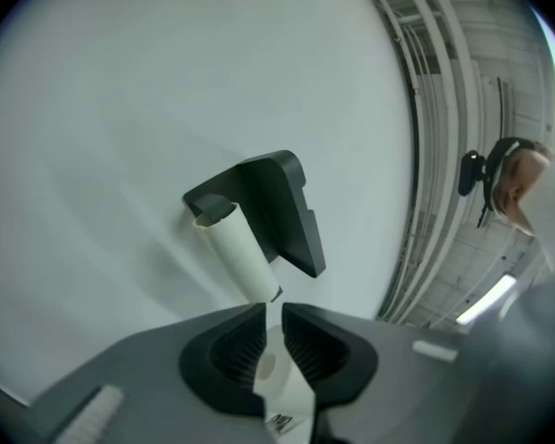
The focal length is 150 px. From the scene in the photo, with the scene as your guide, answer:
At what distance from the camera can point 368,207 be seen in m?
0.408

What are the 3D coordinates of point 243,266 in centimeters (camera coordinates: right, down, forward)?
(-2.7, 3.6, 11.4)

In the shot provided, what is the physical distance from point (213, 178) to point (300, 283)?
27.8cm

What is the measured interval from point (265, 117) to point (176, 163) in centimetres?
12.7

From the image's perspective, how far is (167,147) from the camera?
0.429 ft

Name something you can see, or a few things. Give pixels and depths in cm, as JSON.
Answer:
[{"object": "holder", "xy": [275, 209], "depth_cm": 17.7}, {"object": "thin old roll", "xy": [239, 252], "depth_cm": 10.9}]

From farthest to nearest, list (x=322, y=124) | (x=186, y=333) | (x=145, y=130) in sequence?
(x=322, y=124)
(x=145, y=130)
(x=186, y=333)

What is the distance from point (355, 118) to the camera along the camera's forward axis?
0.949ft

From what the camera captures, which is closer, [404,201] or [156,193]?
[156,193]

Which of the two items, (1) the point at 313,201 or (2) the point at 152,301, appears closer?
(2) the point at 152,301

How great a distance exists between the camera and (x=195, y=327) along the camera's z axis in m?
0.064

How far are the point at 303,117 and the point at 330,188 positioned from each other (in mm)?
143

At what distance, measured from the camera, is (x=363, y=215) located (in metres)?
0.400

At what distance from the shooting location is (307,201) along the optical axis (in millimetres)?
262

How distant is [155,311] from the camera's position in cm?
15.3

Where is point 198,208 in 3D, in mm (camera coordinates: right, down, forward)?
(-75, -13, 129)

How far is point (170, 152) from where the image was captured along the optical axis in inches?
5.28

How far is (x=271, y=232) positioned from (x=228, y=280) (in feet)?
0.328
